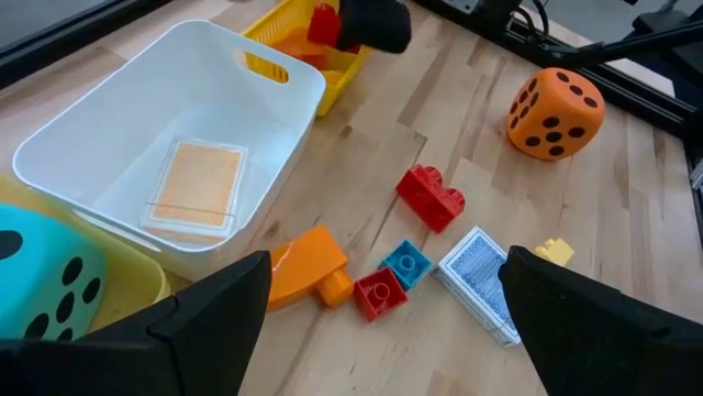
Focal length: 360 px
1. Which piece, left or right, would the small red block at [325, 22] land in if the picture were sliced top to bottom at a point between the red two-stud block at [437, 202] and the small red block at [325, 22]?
Left
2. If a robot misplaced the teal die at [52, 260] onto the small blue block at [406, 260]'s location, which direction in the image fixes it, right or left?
Left
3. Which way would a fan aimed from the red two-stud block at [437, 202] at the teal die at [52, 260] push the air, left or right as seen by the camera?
Left
